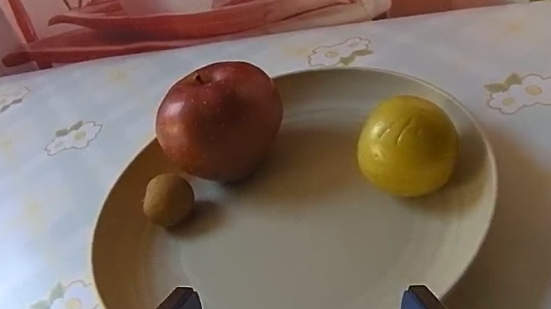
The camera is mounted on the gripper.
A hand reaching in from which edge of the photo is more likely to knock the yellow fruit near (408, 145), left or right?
Right.

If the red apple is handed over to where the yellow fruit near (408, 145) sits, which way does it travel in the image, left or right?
Right.

